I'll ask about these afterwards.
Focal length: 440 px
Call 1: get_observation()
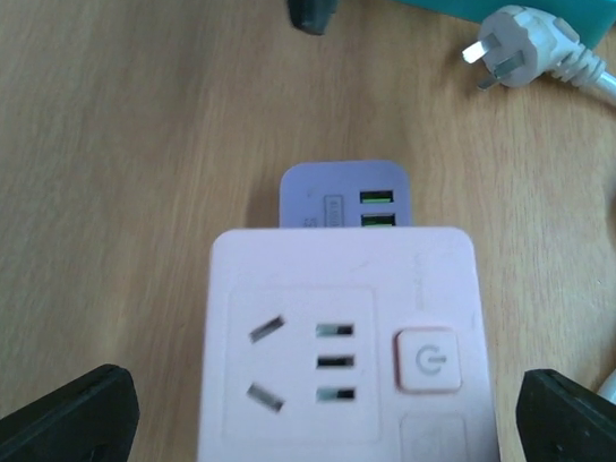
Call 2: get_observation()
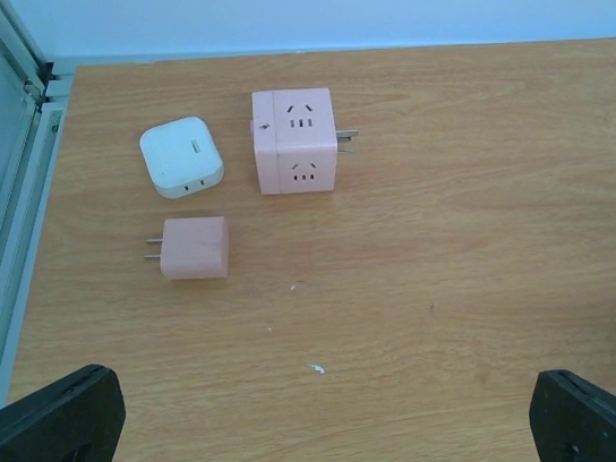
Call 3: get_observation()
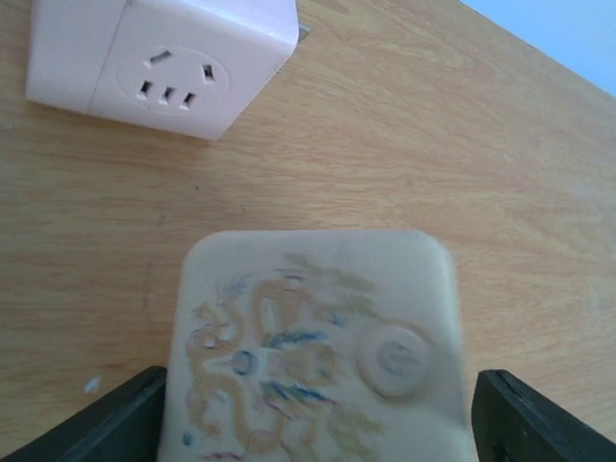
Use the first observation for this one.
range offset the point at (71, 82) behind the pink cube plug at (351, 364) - 14 centimetres
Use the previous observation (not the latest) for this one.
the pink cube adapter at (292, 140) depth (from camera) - 31 centimetres
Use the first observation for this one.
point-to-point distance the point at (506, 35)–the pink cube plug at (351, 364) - 17 centimetres
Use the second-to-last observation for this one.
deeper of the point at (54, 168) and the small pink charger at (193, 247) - the point at (54, 168)
